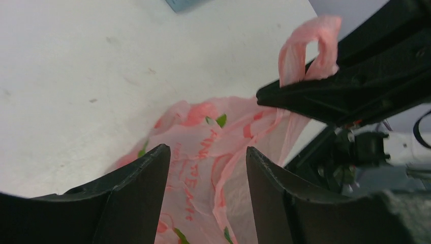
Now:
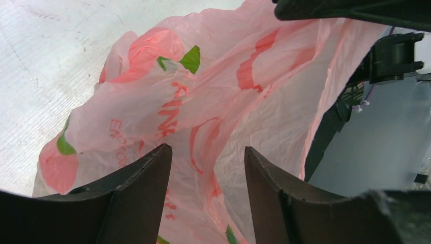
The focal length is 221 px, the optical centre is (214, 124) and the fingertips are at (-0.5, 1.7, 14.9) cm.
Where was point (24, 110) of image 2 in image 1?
[102, 136]
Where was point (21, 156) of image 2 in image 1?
[90, 167]
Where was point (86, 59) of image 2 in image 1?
[148, 112]
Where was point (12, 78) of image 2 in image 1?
[102, 115]
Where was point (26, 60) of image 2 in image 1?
[113, 106]
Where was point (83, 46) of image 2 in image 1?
[148, 103]
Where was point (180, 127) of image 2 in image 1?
[209, 155]
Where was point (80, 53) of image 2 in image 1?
[145, 107]
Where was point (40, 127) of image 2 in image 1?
[108, 149]
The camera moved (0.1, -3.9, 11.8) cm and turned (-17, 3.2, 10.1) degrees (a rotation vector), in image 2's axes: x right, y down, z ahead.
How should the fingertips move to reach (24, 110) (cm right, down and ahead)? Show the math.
Same point in image 1: (102, 136)
Lens distortion: small
Without the rotation = (102, 136) rotated by (17, -3.2, -10.1) degrees = (82, 91)
Parallax in x = 82 - 24 = 58 px
Pixels from centre = 82 - 214 = -132 px
Depth = (focal length × move right - pixels from centre × move ahead) / parallax = (221 × 0.1 - (-132) × 11.8) / 58 = (22.1 - (-1557.6)) / 58 = 1579.7 / 58 = 27.2 cm
Right of the camera ≈ -23.8 cm
Down from the camera ≈ -1.9 cm
From the fingertips = (right, down, depth) - fingertips = (-23.8, -1.9, 27.2) - (-0.5, 1.7, 14.9) = (-23.3, -3.6, 12.3) cm
Between the fingers? no
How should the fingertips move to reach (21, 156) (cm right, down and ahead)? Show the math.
Same point in image 1: (90, 167)
Lens distortion: small
Without the rotation = (90, 167) rotated by (17, -3.2, -10.1) degrees = (81, 124)
Parallax in x = 81 - 21 = 60 px
Pixels from centre = 81 - 214 = -133 px
Depth = (focal length × move right - pixels from centre × move ahead) / parallax = (221 × 0.1 - (-133) × 11.8) / 60 = (22.1 - (-1569.4)) / 60 = 1591.5 / 60 = 26.5 cm
Right of the camera ≈ -23.5 cm
Down from the camera ≈ 3.9 cm
From the fingertips = (right, down, depth) - fingertips = (-23.5, 3.9, 26.5) - (-0.5, 1.7, 14.9) = (-23.0, 2.2, 11.6) cm
Between the fingers? no
